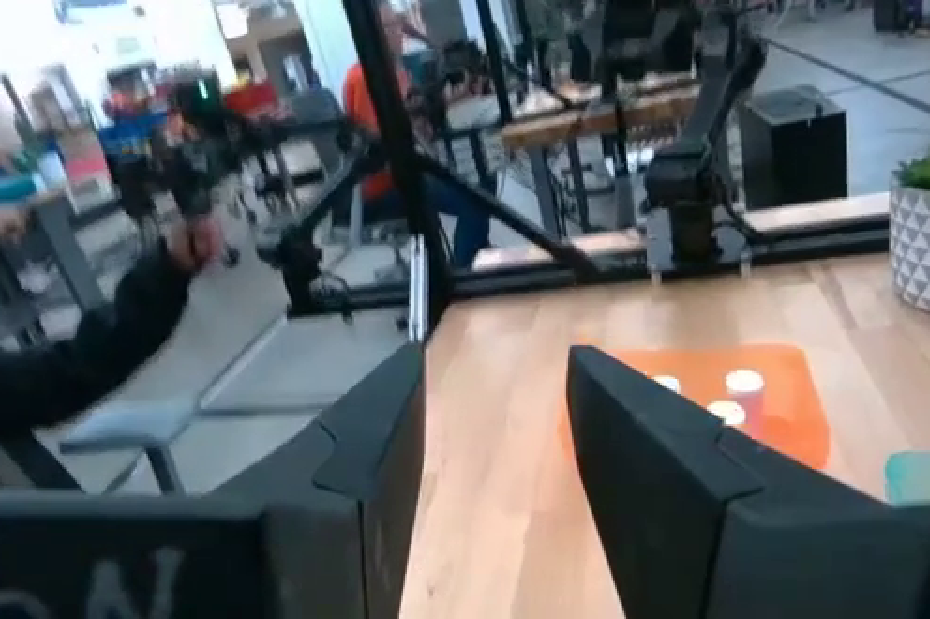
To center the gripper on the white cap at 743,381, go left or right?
right

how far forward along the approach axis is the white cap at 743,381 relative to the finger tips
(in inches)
12.8

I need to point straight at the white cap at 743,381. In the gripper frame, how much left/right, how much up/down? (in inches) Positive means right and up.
(9.2, -7.3)

